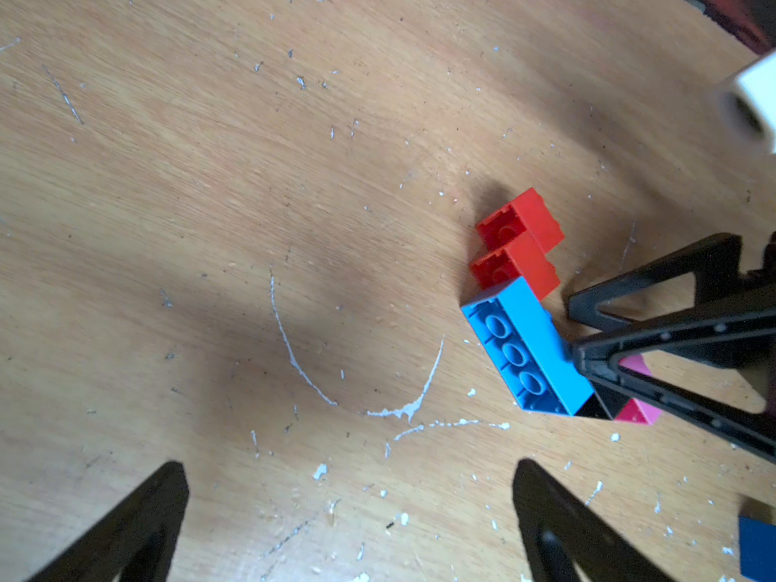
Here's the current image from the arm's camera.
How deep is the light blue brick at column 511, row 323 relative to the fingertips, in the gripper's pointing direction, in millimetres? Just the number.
78
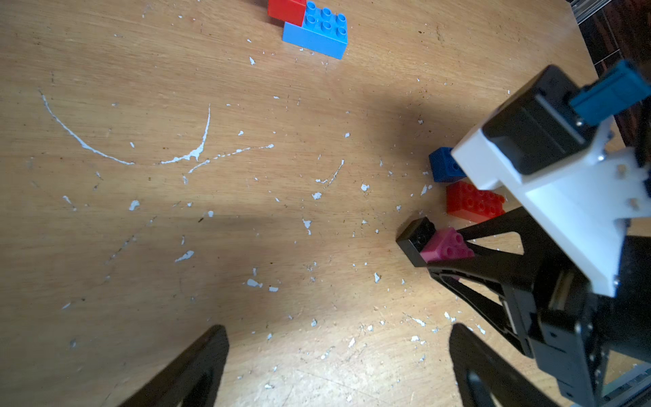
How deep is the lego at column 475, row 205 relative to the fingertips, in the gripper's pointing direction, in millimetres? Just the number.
156
